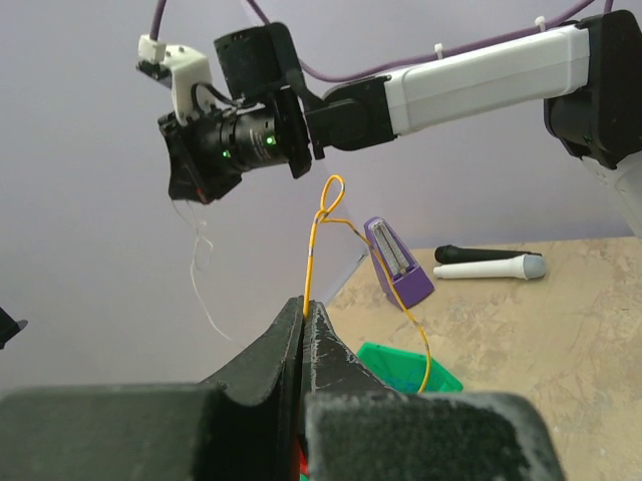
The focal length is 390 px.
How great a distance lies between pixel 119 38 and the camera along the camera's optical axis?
0.760 meters

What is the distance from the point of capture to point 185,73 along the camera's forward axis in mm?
376

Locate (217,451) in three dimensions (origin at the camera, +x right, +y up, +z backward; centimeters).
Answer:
(-1.1, -2.1, -4.0)

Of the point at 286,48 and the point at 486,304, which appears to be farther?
the point at 486,304

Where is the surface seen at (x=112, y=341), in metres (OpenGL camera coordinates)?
(-0.393, -0.179, -0.711)

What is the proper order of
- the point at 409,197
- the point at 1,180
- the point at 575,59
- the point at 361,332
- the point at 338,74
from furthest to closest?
the point at 409,197 > the point at 338,74 > the point at 361,332 > the point at 1,180 > the point at 575,59

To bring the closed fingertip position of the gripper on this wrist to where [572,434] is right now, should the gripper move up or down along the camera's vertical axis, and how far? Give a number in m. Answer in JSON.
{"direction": "down", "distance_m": 0.221}

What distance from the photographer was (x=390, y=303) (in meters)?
0.917

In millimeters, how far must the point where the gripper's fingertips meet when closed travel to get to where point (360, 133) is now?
230

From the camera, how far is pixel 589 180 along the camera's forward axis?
0.751m

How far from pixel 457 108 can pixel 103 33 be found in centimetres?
72.8

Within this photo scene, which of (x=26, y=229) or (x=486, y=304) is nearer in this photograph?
(x=26, y=229)

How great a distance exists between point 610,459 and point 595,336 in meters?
0.198

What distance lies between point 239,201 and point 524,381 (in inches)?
26.81

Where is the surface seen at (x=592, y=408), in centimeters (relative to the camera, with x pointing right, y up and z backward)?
(35.1, -21.8, -51.2)

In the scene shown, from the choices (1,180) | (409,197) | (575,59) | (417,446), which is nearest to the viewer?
(417,446)

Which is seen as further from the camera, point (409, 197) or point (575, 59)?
point (409, 197)

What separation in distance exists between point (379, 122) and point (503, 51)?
4.67 inches

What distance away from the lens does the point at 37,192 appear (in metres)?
0.649

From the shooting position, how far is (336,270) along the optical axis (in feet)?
3.695

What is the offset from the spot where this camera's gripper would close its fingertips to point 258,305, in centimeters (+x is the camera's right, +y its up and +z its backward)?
(-15.7, -12.2, -78.6)

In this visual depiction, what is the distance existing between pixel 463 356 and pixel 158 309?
585 mm

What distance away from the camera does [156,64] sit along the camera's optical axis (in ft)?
1.183

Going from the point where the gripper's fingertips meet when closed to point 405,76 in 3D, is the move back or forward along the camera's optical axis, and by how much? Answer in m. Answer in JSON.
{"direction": "forward", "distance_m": 0.183}

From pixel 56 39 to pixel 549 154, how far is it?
0.940 m

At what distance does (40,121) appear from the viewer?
659 mm

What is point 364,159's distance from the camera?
1038 mm
